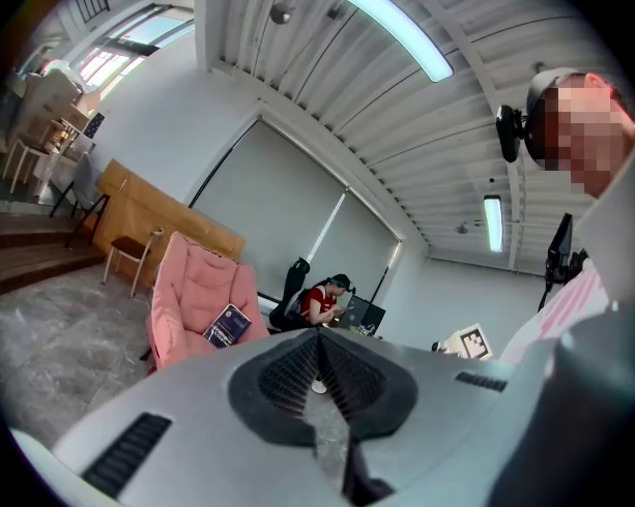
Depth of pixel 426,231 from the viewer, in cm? About 299.1 centimetres.
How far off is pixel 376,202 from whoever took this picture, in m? About 2.526 metres.
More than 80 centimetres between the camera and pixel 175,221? Yes.
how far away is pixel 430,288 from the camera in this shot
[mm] About 3058 millimetres.
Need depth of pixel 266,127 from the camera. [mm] About 1812 millimetres.
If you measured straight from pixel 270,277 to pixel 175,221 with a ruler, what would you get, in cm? About 130.2 centimetres.
